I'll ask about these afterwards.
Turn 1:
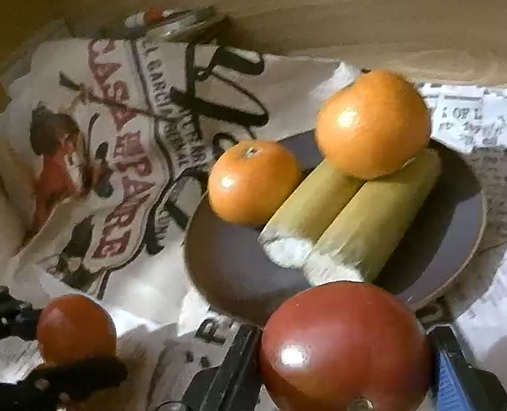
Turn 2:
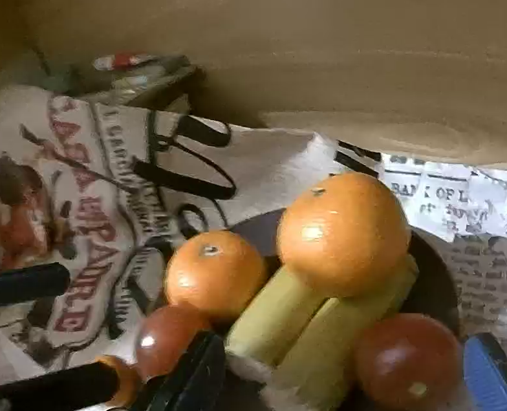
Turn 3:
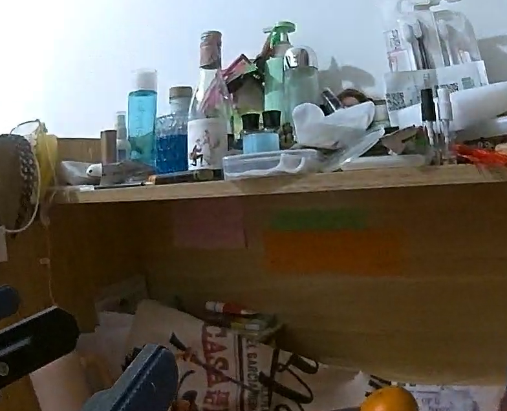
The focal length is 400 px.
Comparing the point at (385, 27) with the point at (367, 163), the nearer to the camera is the point at (367, 163).
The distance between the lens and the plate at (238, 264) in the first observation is 251 millimetres.
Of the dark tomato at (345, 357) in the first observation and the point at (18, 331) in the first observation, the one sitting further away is the point at (18, 331) in the first observation.
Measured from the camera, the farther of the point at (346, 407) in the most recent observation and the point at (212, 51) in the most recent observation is the point at (346, 407) in the most recent observation.
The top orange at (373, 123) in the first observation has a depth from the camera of 194 millimetres.
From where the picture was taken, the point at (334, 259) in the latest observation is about 556 millimetres away.
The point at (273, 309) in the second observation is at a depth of 213 millimetres.
